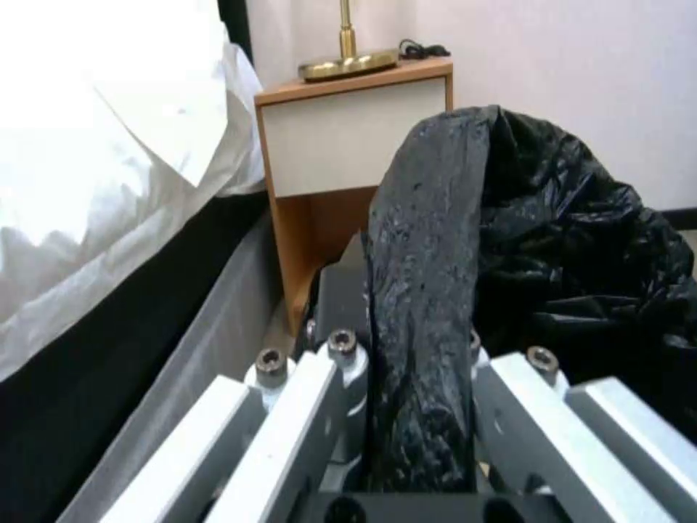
How far back from the lens is point 544,75 in m? Digits only. 0.943
depth of point 251,419
I need it in m. Digits only. 0.085
Is point 123,308 or is point 615,149 the farther one from the camera? point 615,149
